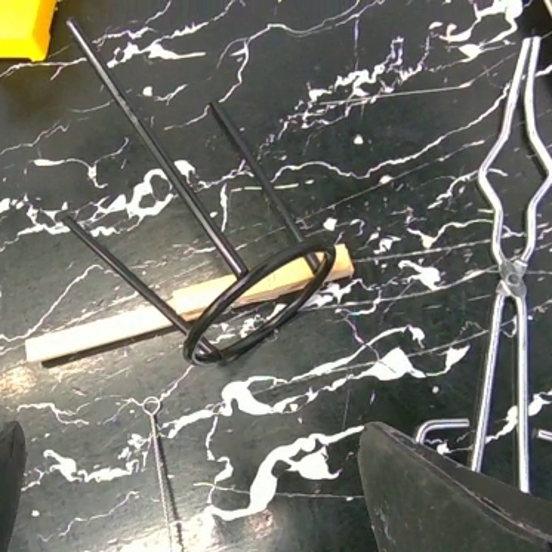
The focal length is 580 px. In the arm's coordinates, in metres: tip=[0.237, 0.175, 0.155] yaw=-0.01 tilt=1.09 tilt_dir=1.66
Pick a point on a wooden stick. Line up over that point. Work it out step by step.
Wooden stick: pixel (139, 321)
Where the gripper would land: (250, 459)
Offset right in the picture ≈ -0.056 m
Offset up in the picture ≈ 0.071 m
Picture right, in the arm's axes = (cos(yaw), sin(yaw)) = (cos(-0.01), sin(-0.01)) = (1.000, -0.010)
Picture up, in the arm's axes = (-sin(yaw), cos(yaw)) = (0.010, 1.000)
Move = offset right × picture right + offset up × picture up = -0.056 × (1.000, -0.010) + 0.071 × (0.010, 1.000) = (-0.055, 0.072) m
New position = tip + move = (0.237, 0.175) + (-0.055, 0.072) = (0.182, 0.247) m
Distance to move = √((-0.055)² + 0.072²) = 0.091 m
Lined up already (within 0.02 m)? 0.091 ≥ 0.02, so no
